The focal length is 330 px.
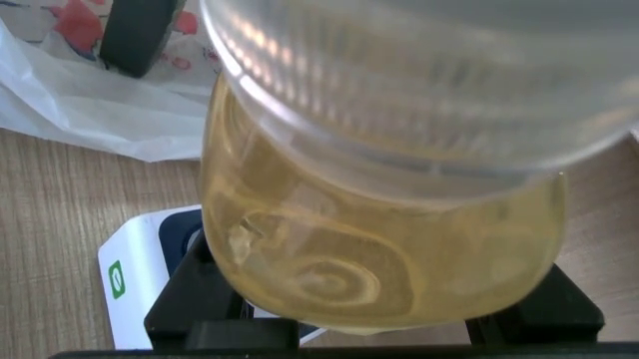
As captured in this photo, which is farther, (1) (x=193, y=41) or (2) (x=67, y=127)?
(1) (x=193, y=41)

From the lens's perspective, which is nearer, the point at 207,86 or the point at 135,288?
the point at 135,288

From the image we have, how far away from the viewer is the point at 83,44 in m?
0.255

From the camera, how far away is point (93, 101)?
8.76 inches

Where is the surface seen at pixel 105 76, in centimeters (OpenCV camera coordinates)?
(-16.3, -7.6, 25.0)

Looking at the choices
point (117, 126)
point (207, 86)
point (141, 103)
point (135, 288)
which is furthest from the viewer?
point (207, 86)

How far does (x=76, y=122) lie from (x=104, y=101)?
0.206 ft

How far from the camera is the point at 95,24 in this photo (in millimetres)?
266

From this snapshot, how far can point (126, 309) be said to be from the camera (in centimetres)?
15.8

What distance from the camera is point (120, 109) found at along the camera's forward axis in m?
0.226

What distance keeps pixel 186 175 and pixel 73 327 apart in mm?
121

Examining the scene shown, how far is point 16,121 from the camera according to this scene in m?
0.184

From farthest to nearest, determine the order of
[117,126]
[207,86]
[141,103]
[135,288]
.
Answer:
1. [207,86]
2. [141,103]
3. [117,126]
4. [135,288]

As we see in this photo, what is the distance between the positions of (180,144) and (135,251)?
0.084 m

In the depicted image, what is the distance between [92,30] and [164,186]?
0.147 meters

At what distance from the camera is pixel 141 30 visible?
241mm

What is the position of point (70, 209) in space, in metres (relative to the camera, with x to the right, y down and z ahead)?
(-0.146, 0.021, 0.191)

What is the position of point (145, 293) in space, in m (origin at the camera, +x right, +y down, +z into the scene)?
(-0.080, 0.056, 0.151)

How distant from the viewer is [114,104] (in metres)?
0.230

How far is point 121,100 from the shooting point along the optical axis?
0.790 ft

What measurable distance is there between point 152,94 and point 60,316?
0.175 meters

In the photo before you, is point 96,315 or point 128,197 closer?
point 96,315

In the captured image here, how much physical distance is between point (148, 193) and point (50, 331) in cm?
9.5
